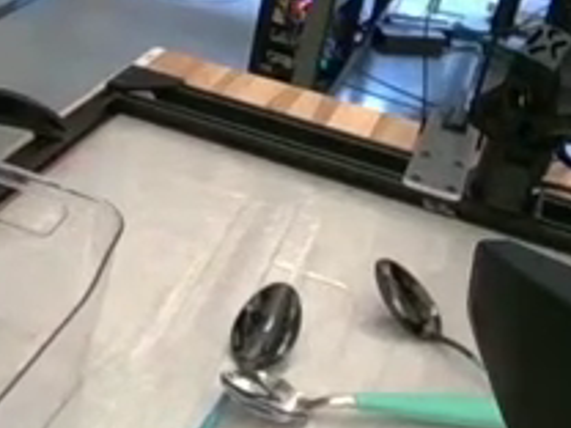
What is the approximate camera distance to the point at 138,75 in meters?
0.892

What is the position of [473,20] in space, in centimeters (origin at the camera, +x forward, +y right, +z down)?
(337.5, 68.0, -72.2)

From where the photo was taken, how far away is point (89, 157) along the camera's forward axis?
0.769 metres

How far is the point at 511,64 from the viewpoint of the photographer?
75.8cm

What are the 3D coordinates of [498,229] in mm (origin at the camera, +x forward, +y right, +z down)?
(804, 178, 10)

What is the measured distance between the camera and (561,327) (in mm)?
94

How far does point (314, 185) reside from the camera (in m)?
0.808

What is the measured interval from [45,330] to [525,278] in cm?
50.9

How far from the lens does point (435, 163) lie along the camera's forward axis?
2.776 feet

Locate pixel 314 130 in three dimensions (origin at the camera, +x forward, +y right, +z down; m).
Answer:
(0.877, 0.025, -0.083)

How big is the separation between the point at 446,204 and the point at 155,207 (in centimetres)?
25.9

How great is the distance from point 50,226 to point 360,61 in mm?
2407

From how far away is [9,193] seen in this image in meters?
0.688

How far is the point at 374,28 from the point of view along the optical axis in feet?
10.081

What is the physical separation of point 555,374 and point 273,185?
2.297ft

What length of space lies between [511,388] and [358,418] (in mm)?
477

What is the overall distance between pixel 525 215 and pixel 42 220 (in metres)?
0.412

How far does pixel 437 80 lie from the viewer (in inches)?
116.55
